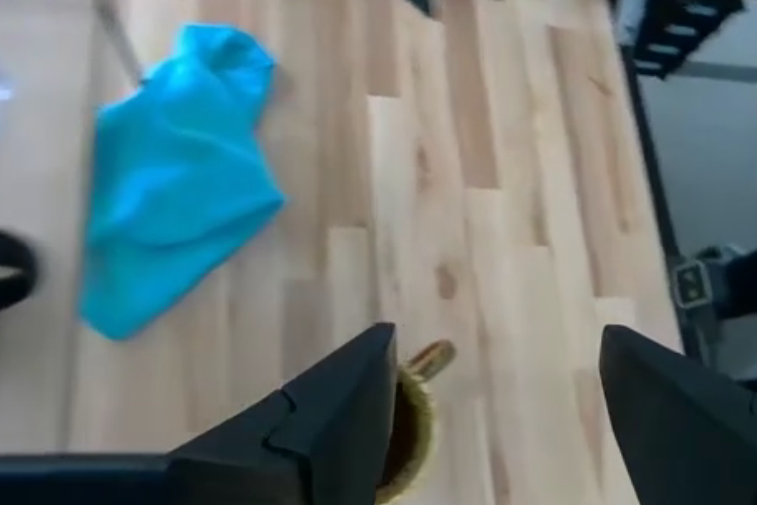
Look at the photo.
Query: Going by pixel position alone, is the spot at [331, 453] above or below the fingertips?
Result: below
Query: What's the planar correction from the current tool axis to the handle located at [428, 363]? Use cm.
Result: left 3.6 centimetres and down 17.1 centimetres
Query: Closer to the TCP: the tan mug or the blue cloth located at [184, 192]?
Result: the tan mug
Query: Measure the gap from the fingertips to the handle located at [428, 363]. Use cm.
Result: 32.9 centimetres
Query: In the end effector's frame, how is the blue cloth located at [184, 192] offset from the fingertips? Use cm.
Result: left 24.1 centimetres, down 4.6 centimetres and forward 34.1 centimetres
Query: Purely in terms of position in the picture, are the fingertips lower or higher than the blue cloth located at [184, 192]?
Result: lower
